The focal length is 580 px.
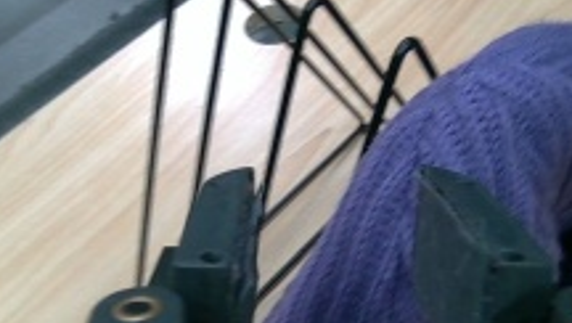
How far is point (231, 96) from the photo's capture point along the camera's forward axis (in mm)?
405

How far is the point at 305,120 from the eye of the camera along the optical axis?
0.382m

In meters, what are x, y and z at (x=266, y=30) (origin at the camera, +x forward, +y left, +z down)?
(0.447, 0.015, -0.101)

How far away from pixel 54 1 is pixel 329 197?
1.483m

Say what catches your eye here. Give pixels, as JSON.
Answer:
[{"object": "rack", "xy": [221, 38]}, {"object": "hat", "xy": [525, 117]}]

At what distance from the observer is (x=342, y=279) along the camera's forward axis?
13.0 centimetres

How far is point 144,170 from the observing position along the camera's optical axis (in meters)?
0.372

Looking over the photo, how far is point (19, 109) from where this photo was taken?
4.370 ft

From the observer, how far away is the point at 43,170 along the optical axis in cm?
38.4

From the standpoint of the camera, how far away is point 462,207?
0.087 m

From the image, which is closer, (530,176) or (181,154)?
(530,176)

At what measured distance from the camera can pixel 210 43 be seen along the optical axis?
0.445 metres

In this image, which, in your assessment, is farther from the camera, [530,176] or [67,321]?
[67,321]

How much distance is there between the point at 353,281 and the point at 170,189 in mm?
247

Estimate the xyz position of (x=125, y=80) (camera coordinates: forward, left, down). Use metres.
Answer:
(0.430, 0.120, -0.060)

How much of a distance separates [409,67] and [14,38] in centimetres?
138.5

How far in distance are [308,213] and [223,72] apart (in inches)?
5.53

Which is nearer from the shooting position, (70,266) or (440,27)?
(70,266)
